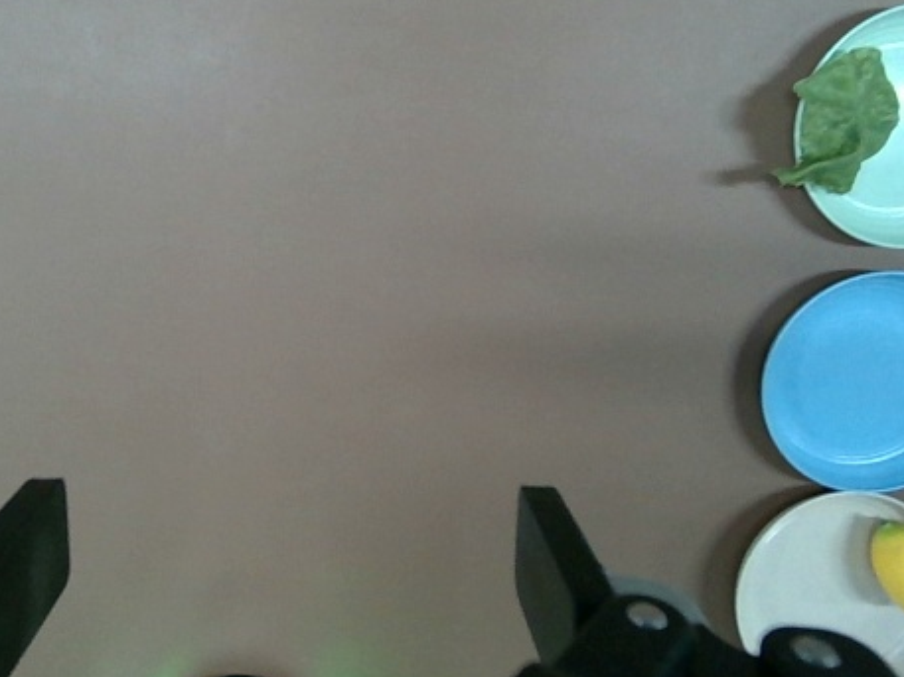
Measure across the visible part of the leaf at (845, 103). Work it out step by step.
Physical size ≈ 11.3 cm
Edges: (826, 188), (859, 48)
Apparent size = √((859 − 826)² + (188 − 48)²) = 144 px
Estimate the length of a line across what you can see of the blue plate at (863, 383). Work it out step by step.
Physical size ≈ 19.5 cm
Edges: (864, 275), (864, 490)
Apparent size = 490 − 275 = 215 px
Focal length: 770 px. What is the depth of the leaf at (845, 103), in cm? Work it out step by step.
Depth = focal length × physical size ÷ apparent size = 770 × 11.3 ÷ 144 = 60.4 cm
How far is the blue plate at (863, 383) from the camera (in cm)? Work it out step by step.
Depth = focal length × physical size ÷ apparent size = 770 × 19.5 ÷ 215 = 69.8 cm
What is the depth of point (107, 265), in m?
0.659
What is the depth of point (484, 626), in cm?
70.8
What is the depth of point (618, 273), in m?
0.655
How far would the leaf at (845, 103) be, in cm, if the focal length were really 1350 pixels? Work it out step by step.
Depth = focal length × physical size ÷ apparent size = 1350 × 11.3 ÷ 144 = 105.9 cm
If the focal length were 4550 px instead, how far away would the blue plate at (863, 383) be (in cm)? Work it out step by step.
Depth = focal length × physical size ÷ apparent size = 4550 × 19.5 ÷ 215 = 412.7 cm
